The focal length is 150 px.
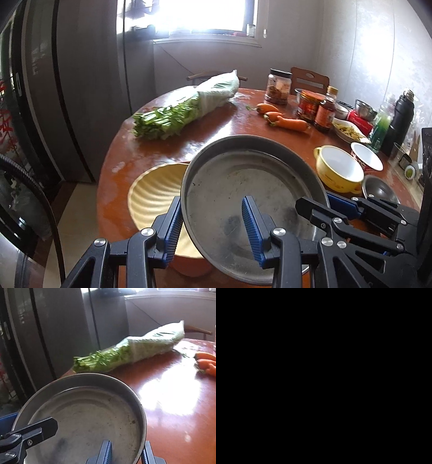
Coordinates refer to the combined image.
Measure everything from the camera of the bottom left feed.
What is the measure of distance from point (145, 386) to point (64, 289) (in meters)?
0.871

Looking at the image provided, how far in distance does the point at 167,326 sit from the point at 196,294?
2.982ft

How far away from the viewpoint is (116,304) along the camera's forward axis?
119.5 centimetres

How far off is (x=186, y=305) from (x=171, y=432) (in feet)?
4.320

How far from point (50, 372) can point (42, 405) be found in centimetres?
122.0

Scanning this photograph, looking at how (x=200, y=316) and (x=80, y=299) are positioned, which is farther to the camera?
(x=200, y=316)

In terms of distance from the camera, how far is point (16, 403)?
58.40 inches

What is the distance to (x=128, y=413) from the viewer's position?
14.5 centimetres

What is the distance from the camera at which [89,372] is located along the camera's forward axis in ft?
1.318

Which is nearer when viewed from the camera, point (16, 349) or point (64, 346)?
point (64, 346)

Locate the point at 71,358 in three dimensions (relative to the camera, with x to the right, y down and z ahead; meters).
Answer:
(-0.268, -0.131, 1.102)

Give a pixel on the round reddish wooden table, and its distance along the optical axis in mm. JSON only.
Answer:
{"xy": [179, 397], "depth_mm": 281}

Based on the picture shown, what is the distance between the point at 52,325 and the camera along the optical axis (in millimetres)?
1034

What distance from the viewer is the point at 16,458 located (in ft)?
0.220

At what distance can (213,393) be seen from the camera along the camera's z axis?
0.269m

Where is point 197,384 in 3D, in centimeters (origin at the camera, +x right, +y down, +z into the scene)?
(20.7, 1.2, 31.1)

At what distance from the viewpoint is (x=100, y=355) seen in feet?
1.286

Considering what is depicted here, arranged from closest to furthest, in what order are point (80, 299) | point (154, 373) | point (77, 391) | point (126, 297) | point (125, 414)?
point (125, 414)
point (77, 391)
point (154, 373)
point (80, 299)
point (126, 297)
